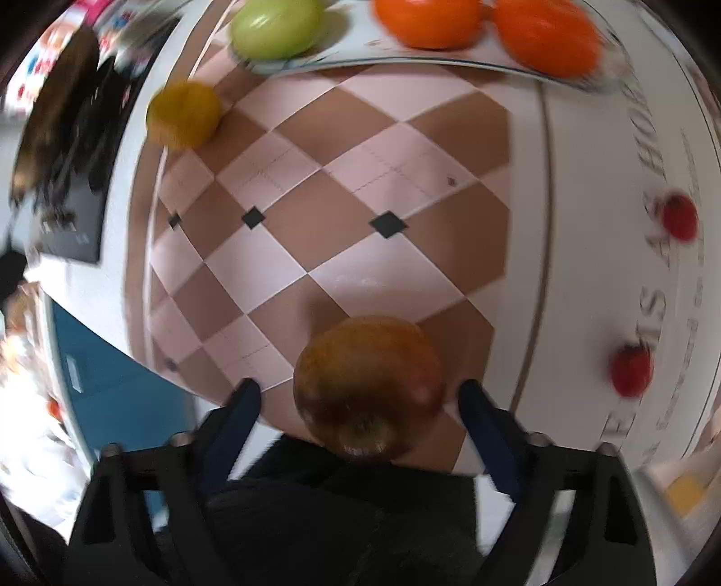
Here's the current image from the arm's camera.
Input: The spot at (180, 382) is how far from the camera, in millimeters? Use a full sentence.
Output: The spot at (180, 382) has a depth from the camera of 202 mm.
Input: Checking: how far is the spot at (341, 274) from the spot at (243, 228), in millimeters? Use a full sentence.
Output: The vector from the spot at (341, 274) to the spot at (243, 228) has a length of 75 mm.
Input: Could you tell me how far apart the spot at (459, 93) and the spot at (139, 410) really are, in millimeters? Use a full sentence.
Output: Measured in 3D, the distance from the spot at (459, 93) to the spot at (139, 410) is 1232 mm.
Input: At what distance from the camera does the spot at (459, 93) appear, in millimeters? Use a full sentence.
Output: The picture puts the spot at (459, 93) at a depth of 121 mm.
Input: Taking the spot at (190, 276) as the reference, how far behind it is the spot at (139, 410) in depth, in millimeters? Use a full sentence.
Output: Compared with the spot at (190, 276), the spot at (139, 410) is farther from the lens by 585 mm.
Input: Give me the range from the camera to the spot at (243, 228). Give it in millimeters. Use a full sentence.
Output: Seen from the camera, the spot at (243, 228) lies at a depth of 166 mm.
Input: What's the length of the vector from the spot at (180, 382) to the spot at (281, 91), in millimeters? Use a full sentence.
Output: Taking depth into account, the spot at (180, 382) and the spot at (281, 91) are 247 mm apart.
